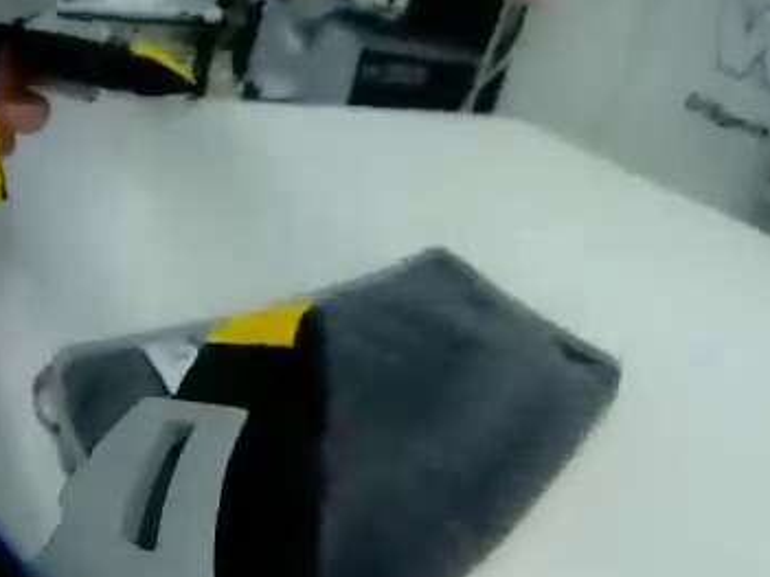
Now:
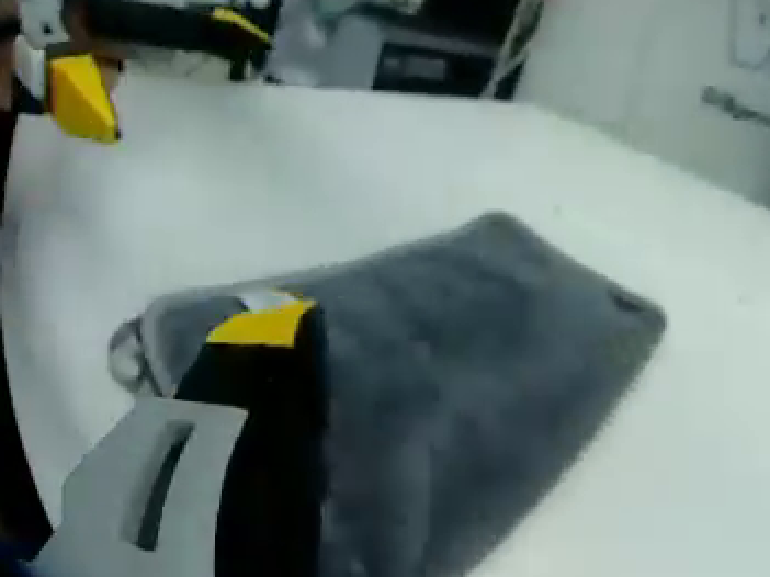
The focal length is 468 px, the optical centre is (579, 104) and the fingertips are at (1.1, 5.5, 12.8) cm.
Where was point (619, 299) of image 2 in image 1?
[569, 348]
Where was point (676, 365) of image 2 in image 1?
[633, 417]
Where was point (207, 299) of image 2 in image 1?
[112, 350]
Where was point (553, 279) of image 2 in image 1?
[497, 324]
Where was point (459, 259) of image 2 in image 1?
[396, 300]
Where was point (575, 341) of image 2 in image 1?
[520, 391]
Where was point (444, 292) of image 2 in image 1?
[379, 335]
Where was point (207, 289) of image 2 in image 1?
[116, 339]
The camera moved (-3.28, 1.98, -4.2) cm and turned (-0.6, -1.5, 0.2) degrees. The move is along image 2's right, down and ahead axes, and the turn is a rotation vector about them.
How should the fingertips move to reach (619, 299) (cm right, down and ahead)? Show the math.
Match in image 1: (569, 348)
Lens distortion: too large to triangulate
Estimated depth ≈ 36.2 cm
Right of the camera ≈ 3.3 cm
Down from the camera ≈ 16.2 cm
From the fingertips = (right, down, depth) - fingertips = (3.3, 16.2, 36.2) - (1.1, 5.5, 12.8) = (2.2, 10.7, 23.4) cm
Would closing now pinch that exact spot? no
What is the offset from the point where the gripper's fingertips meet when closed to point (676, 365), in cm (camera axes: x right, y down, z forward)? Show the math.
Match in image 1: (633, 417)
Lens distortion: too large to triangulate
Estimated depth ≈ 32.7 cm
Right of the camera ≈ 7.8 cm
Down from the camera ≈ 20.9 cm
From the fingertips = (right, down, depth) - fingertips = (7.8, 20.9, 32.7) - (1.1, 5.5, 12.8) = (6.7, 15.4, 19.9) cm
Would closing now pinch that exact spot? no
